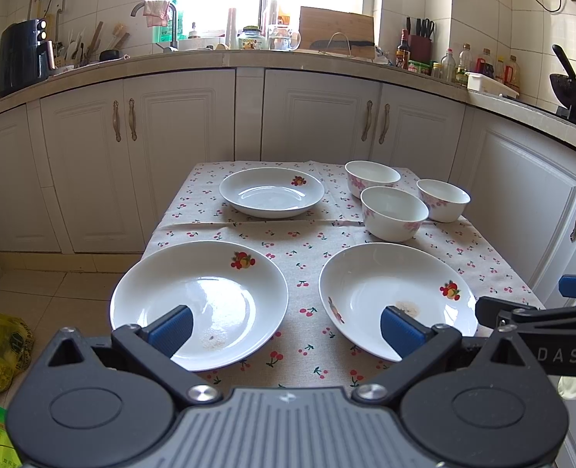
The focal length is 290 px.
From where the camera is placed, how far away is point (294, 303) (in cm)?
30.3

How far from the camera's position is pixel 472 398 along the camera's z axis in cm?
4.7

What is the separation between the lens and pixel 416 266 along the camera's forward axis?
33.3 centimetres

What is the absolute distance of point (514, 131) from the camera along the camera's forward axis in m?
0.65

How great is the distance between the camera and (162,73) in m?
0.71

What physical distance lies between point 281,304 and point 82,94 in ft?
3.12

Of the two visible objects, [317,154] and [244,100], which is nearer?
[244,100]

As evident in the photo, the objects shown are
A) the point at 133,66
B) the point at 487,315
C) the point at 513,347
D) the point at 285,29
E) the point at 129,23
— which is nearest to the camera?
the point at 513,347

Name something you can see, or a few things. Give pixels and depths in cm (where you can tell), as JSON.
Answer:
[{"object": "cherry-print tablecloth", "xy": [302, 251], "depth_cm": 38.4}, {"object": "black wok", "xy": [573, 93]}, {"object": "air fryer", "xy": [20, 58]}]

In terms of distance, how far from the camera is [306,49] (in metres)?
1.05

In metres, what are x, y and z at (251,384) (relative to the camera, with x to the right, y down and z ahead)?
(-0.030, 0.125, 0.216)

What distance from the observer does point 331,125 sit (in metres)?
0.88

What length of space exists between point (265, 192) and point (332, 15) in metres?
1.06

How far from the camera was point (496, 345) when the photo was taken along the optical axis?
0.07 meters

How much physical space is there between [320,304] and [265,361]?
9.2cm

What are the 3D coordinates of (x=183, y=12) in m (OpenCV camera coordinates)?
(-0.493, -1.061, 1.004)

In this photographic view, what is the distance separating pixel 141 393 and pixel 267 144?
2.947 ft

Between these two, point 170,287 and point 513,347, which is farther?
point 170,287
